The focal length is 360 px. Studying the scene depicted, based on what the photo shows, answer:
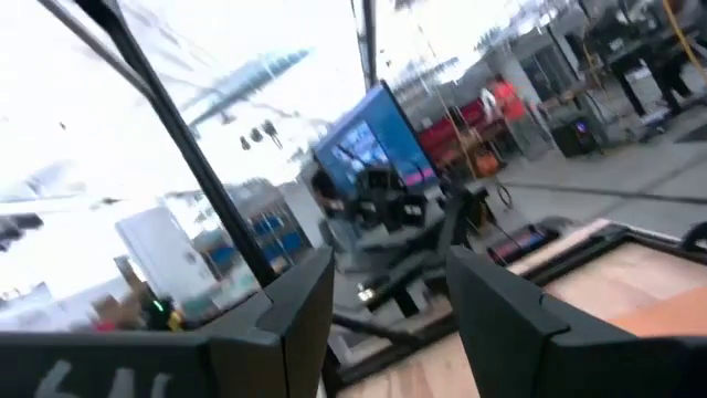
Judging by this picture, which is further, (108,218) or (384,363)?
(108,218)

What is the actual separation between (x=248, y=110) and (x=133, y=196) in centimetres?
186.1

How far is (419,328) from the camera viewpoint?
86.7cm

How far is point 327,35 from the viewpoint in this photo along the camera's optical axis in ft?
14.01

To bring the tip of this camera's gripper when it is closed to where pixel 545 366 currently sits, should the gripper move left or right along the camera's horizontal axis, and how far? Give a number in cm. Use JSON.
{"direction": "right", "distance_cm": 2.1}

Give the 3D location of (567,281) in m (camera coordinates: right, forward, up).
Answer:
(0.439, 0.743, -0.166)

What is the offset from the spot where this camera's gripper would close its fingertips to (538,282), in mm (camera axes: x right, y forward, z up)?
(388, 674, -158)

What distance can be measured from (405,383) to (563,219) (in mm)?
3158

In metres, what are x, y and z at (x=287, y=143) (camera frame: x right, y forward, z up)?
(-0.961, 4.982, 0.815)

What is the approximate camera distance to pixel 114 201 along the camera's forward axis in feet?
14.70

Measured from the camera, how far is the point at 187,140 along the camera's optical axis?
808mm

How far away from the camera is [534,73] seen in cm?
520.7

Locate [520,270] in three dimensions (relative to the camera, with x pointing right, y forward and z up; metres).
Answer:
(0.408, 0.889, -0.170)

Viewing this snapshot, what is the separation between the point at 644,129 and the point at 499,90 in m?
1.92

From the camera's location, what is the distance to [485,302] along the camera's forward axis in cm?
8.0

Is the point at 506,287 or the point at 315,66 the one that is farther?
the point at 315,66

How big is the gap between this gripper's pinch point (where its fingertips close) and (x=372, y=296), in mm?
1129

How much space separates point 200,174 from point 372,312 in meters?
0.71

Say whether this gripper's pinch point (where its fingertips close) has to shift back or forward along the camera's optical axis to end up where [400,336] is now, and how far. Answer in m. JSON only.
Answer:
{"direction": "forward", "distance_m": 0.721}

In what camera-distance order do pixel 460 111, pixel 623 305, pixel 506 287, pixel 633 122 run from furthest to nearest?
pixel 460 111, pixel 633 122, pixel 623 305, pixel 506 287

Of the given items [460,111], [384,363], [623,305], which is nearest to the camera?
[623,305]

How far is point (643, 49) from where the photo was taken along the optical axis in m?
4.10

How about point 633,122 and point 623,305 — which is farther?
point 633,122

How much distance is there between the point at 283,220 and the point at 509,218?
293.2 centimetres

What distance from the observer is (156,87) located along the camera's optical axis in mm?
792

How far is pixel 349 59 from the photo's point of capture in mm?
4634

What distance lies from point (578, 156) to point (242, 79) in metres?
4.64
